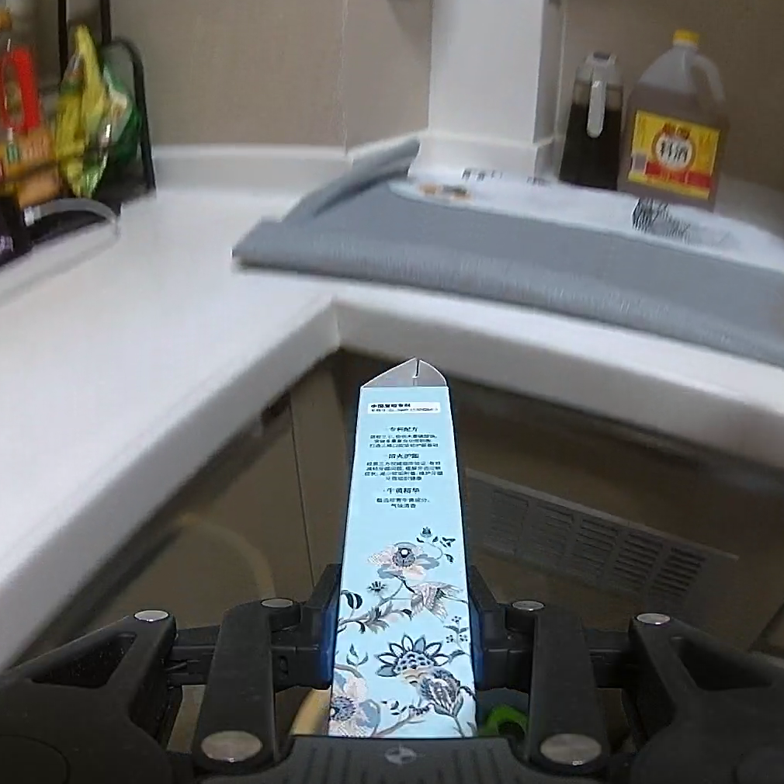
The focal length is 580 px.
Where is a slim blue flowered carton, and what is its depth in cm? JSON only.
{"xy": [402, 629], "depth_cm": 10.8}
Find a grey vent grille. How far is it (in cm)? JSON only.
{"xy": [514, 521], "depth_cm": 45.0}
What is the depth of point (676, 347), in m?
0.336
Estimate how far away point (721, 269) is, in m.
0.438
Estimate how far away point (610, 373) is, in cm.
32.6
